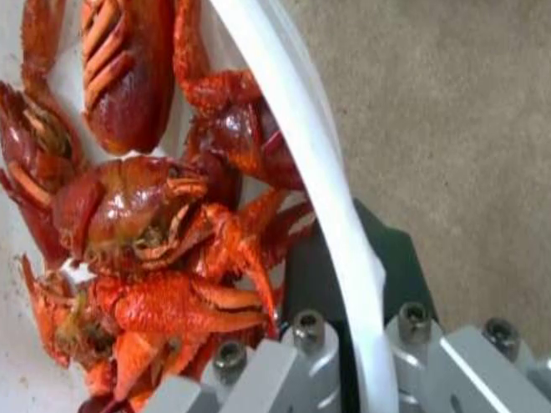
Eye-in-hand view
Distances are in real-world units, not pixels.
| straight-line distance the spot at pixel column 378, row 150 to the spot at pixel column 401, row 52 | 138 millimetres |
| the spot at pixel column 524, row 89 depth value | 611 millimetres |
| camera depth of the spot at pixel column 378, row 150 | 750 millimetres |
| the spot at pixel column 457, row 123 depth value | 671 millimetres |
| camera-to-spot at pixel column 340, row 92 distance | 768 millimetres |
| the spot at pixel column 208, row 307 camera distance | 150 millimetres |
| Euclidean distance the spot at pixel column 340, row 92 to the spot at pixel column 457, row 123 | 219 millimetres |
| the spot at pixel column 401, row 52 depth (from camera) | 704 millimetres |
